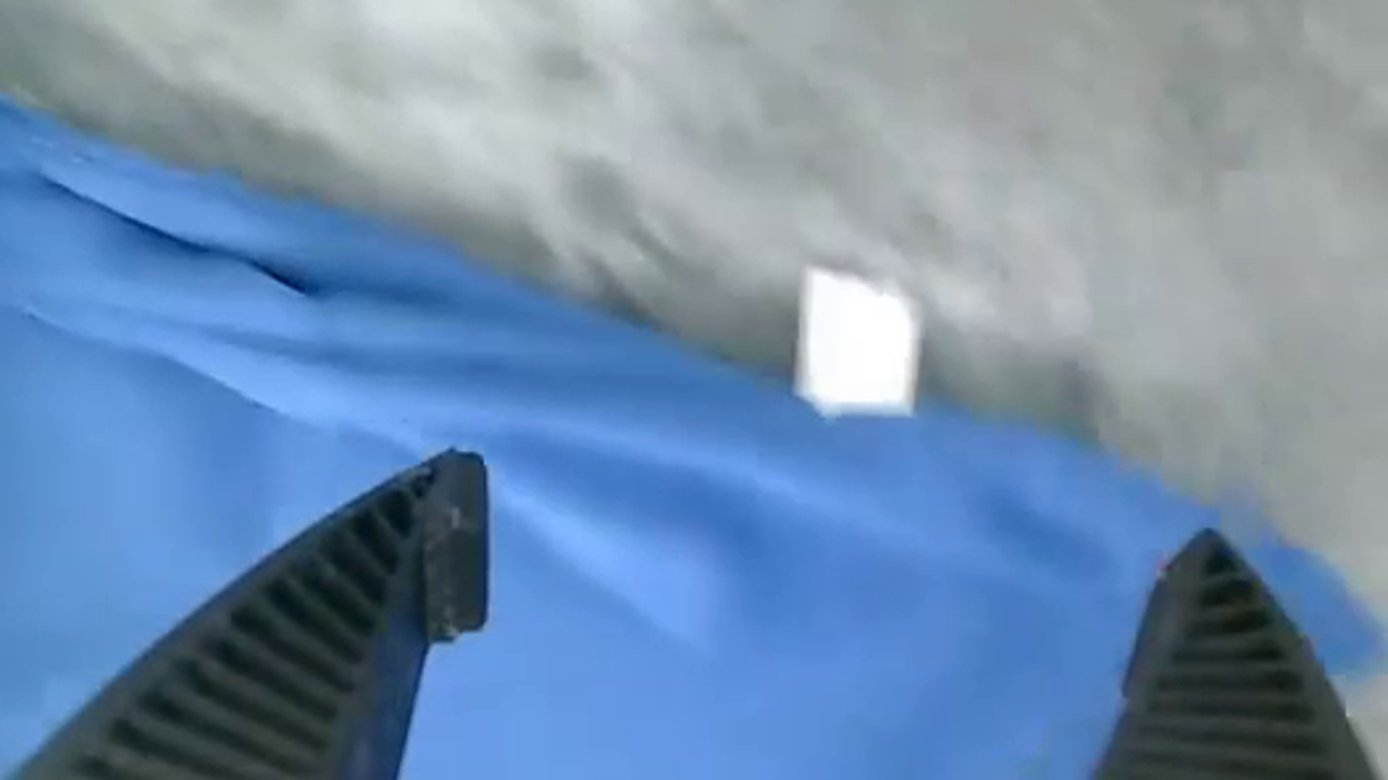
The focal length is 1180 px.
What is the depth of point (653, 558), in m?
0.18
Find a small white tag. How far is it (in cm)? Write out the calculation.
Location: (858, 324)
Opposite edges: (854, 410), (863, 279)
Span in the image = sqrt((863 - 854)**2 + (410 - 279)**2) = 131 px
Real span ~ 1.9 cm
Distance from the camera = focal length * real span / span in the image = 1180 * 1.9 / 131 = 17.1 cm
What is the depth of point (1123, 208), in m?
0.16
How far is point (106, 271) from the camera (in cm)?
16.3
